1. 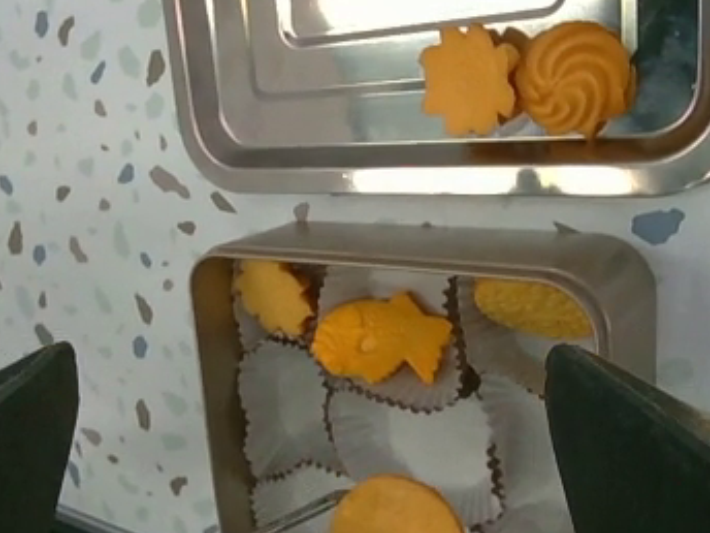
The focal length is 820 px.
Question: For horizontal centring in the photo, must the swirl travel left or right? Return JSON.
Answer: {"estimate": "left"}

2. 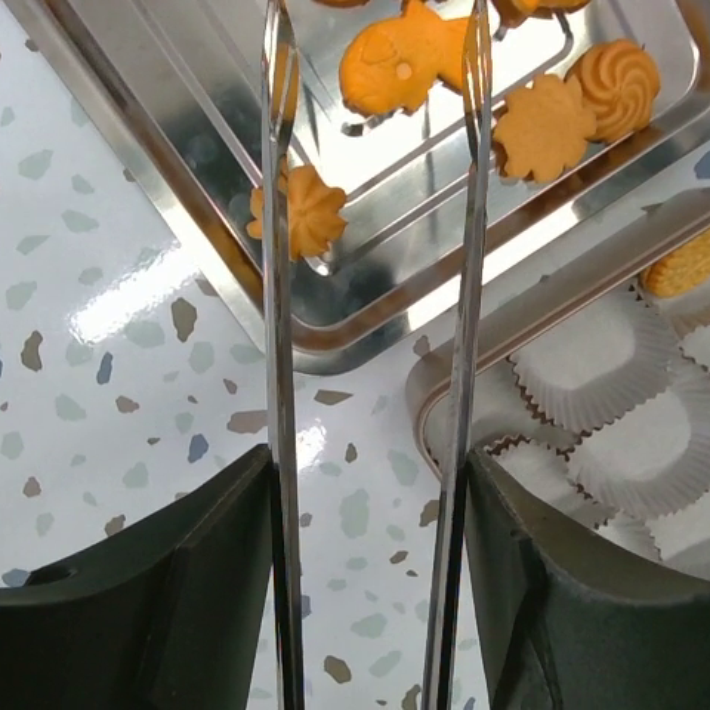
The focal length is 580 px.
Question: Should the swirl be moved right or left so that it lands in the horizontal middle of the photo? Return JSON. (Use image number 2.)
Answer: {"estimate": "left"}

